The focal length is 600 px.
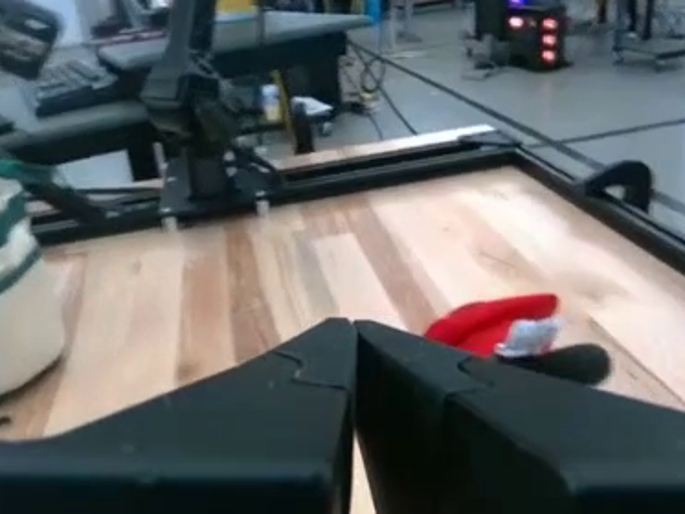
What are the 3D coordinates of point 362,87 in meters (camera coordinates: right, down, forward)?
(0.136, -1.197, 4.194)

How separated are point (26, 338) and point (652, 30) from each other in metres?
5.30

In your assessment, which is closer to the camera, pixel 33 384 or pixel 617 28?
pixel 33 384

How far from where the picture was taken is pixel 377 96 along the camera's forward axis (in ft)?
13.79

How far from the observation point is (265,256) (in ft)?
1.92

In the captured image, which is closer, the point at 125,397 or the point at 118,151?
the point at 125,397

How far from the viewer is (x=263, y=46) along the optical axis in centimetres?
101.7

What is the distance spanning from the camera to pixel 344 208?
674 millimetres

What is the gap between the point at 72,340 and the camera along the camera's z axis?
47.9 centimetres

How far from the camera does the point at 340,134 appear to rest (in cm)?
351.5

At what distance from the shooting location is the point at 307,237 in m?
0.61

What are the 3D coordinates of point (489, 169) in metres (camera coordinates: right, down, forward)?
(0.176, -0.106, 0.734)

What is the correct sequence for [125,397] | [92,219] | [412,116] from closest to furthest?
1. [125,397]
2. [92,219]
3. [412,116]

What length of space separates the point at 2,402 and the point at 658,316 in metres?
0.48

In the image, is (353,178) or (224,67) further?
(224,67)

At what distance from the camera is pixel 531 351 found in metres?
0.32

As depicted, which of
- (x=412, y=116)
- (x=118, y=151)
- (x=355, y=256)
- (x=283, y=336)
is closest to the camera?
(x=283, y=336)

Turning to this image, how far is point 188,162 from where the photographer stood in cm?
67.6

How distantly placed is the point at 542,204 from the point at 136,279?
41.7 cm

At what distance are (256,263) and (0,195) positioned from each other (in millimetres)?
233

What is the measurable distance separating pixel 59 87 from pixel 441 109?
3279mm

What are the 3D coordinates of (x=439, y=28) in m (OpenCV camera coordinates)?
(0.850, -2.019, 5.285)

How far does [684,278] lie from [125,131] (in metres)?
0.80
